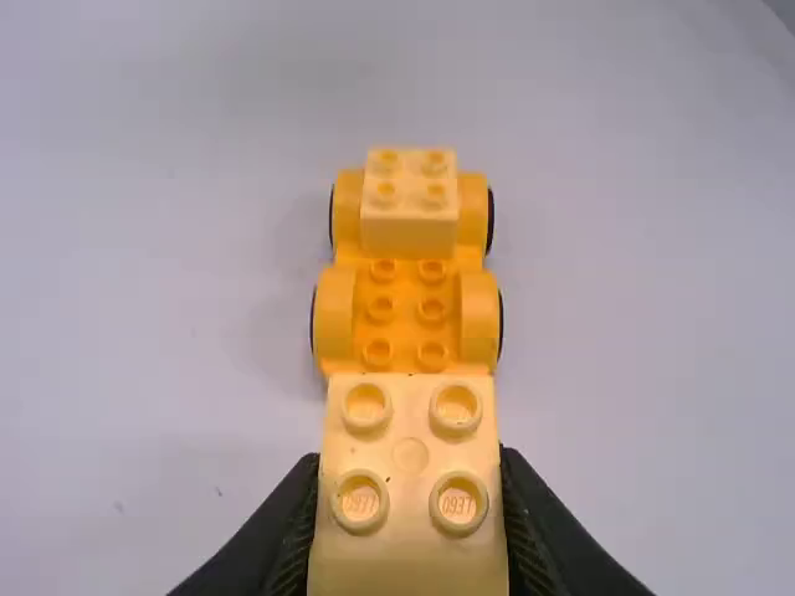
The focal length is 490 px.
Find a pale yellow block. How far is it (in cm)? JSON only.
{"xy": [410, 189], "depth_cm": 16.2}
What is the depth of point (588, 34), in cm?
30.8
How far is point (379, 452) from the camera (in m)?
0.09
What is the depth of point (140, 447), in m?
0.15
